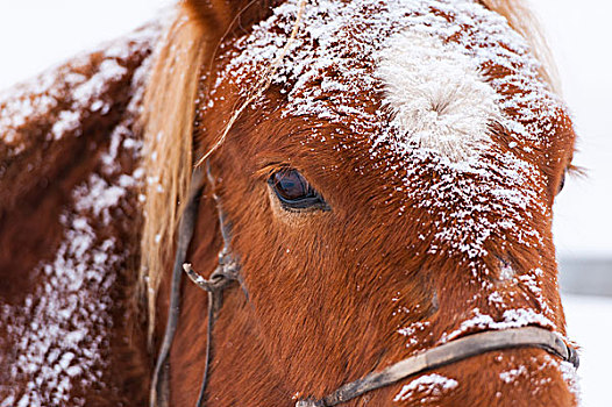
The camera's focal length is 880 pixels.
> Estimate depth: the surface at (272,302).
61.3 cm
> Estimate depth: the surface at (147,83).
72.8 cm
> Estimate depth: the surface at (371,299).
55.7 cm
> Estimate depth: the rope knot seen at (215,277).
65.7 cm
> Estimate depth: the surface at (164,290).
70.6 cm
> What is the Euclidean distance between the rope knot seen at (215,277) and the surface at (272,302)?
6.4 cm
